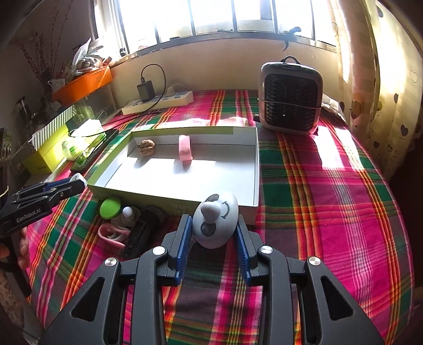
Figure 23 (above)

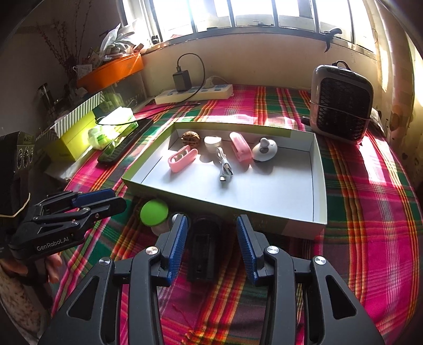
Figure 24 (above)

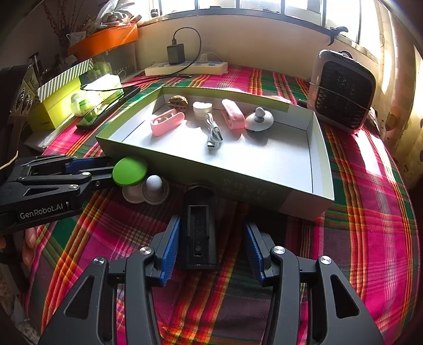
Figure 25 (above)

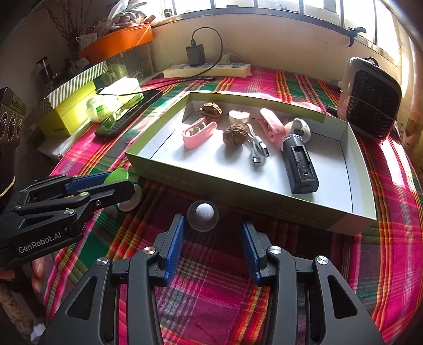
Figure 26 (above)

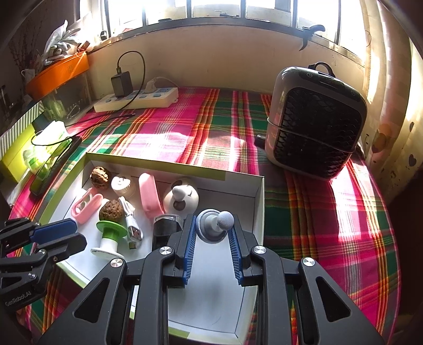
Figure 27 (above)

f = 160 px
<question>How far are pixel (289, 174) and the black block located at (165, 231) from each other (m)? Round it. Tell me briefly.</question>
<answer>My estimate is 0.17 metres.</answer>
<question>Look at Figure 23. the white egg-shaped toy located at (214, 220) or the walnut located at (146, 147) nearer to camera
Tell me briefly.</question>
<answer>The nearer one is the white egg-shaped toy.</answer>
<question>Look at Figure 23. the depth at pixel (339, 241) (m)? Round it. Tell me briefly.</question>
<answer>The depth is 0.13 metres.</answer>
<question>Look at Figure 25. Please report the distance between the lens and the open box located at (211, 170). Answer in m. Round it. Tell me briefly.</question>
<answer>Roughly 0.12 metres from the viewpoint.</answer>
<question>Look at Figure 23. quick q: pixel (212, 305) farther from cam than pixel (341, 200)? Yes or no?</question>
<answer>no</answer>
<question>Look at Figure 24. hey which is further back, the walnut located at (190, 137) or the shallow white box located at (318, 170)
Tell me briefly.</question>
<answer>The walnut, it's more distant.</answer>
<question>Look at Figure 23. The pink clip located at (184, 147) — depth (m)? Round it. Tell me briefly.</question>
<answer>I'd estimate 0.24 metres.</answer>
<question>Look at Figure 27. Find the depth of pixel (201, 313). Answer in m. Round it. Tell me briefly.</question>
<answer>It's about 0.10 metres away.</answer>
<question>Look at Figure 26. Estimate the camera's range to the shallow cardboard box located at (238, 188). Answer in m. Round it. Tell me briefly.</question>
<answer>The camera is 0.11 metres from the shallow cardboard box located at (238, 188).</answer>
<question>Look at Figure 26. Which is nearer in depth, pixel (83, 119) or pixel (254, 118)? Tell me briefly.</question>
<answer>The closer one is pixel (254, 118).</answer>
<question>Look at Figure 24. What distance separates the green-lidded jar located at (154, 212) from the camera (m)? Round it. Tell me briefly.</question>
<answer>Somewhere near 0.16 metres.</answer>
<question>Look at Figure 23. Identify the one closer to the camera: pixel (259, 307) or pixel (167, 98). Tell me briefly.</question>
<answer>Pixel (259, 307), by the look of it.</answer>
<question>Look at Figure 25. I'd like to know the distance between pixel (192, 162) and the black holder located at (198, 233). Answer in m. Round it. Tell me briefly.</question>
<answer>roughly 0.05 metres</answer>
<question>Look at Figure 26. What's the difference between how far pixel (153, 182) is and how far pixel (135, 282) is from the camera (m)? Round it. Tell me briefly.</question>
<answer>0.11 metres.</answer>
